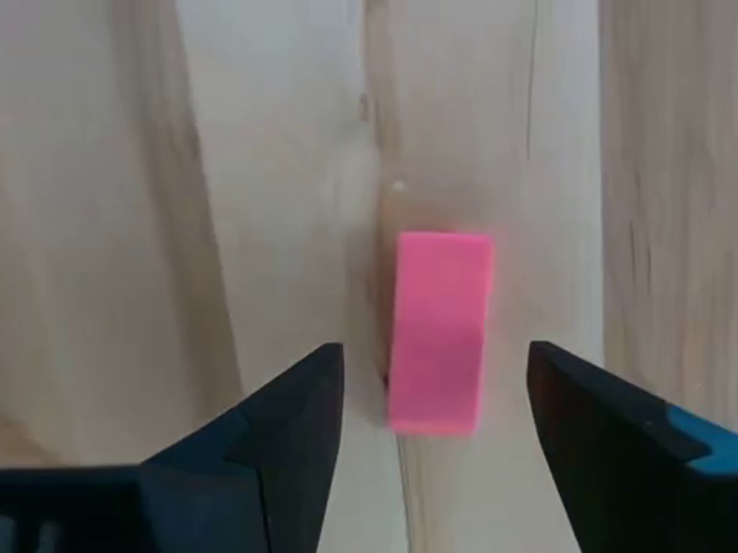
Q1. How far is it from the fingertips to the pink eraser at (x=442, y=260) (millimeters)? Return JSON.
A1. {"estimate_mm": 22}

